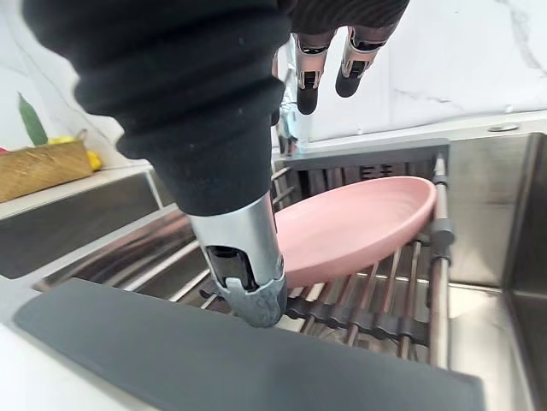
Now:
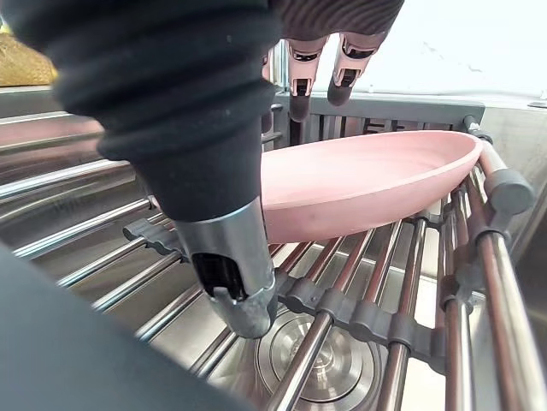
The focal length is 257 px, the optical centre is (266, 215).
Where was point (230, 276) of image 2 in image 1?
on the gripper
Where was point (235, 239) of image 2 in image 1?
moved
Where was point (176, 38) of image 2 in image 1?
on the gripper
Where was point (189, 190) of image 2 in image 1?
on the gripper
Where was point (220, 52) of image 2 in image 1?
on the gripper
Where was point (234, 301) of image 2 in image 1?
on the gripper
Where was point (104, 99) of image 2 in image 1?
on the gripper
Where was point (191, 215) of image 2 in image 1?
on the gripper
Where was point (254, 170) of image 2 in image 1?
on the gripper
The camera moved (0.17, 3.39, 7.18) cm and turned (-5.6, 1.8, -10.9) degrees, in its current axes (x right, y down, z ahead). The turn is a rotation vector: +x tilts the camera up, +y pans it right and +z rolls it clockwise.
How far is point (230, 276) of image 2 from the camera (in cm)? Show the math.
Match in image 1: it moves with the camera, so can't triangulate
Depth by eye ≈ 7.2 cm
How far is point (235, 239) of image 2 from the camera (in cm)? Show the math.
Match in image 1: it moved, so can't triangulate
Depth by eye ≈ 6.6 cm
